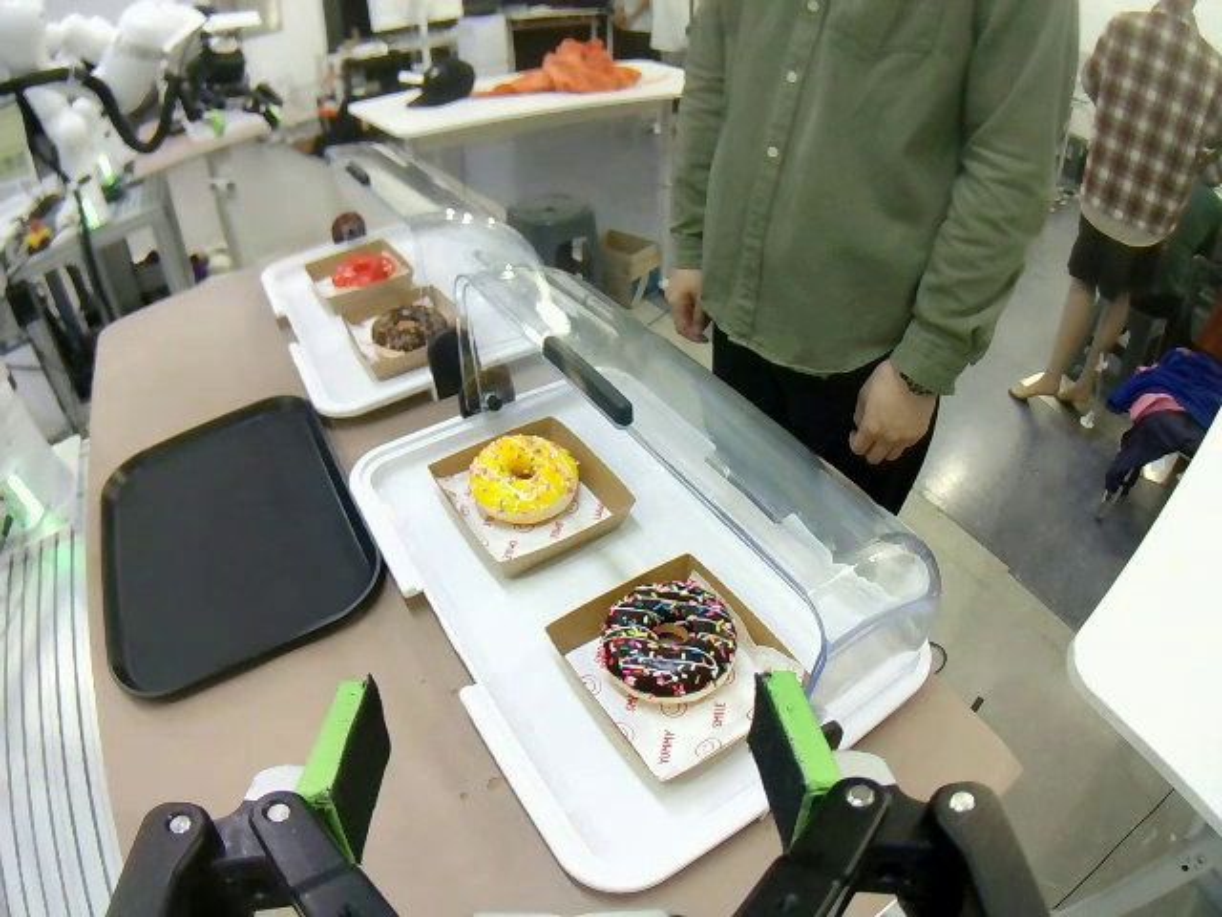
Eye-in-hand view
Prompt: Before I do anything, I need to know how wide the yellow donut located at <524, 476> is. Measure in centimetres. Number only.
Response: 9.1

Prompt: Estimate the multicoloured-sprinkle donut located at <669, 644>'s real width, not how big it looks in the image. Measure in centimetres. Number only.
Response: 9.1

